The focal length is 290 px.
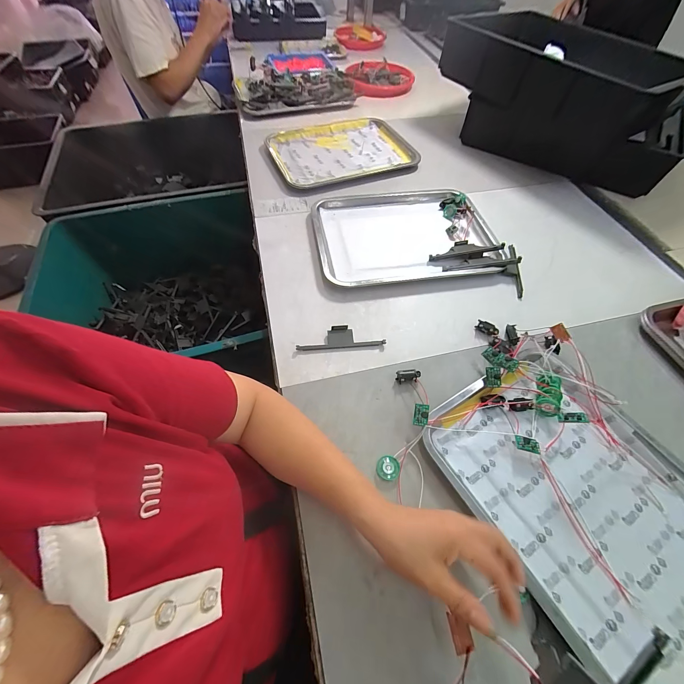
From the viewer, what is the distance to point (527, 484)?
1.188 ft

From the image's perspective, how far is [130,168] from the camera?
3.696 ft

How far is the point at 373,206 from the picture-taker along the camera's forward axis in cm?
65.3

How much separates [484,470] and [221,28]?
1.49 meters

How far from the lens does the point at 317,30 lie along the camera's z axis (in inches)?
52.32

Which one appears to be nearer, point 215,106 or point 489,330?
point 489,330

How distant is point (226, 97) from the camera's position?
47.54 inches

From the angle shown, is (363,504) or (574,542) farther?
(574,542)

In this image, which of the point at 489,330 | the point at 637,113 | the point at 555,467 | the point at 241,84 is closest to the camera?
the point at 555,467

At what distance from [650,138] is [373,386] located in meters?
0.99

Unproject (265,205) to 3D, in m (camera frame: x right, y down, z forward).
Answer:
(-0.169, -0.302, 0.651)

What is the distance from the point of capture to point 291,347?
1.502 feet

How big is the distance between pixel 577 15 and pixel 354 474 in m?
2.03

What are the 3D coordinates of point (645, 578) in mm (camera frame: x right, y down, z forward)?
(326, 253, 316)

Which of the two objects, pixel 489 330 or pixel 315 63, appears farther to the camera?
pixel 315 63

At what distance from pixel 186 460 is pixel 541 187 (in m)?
0.94

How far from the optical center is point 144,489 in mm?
200

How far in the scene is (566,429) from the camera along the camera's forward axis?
1.318 feet

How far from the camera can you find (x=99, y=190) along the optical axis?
3.496 feet

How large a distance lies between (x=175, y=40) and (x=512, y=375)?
150.4 cm

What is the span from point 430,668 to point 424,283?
0.49 meters

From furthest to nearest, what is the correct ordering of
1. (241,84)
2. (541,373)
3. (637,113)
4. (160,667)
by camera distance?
(241,84), (637,113), (541,373), (160,667)

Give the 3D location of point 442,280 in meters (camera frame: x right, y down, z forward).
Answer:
(0.184, -0.112, 0.538)
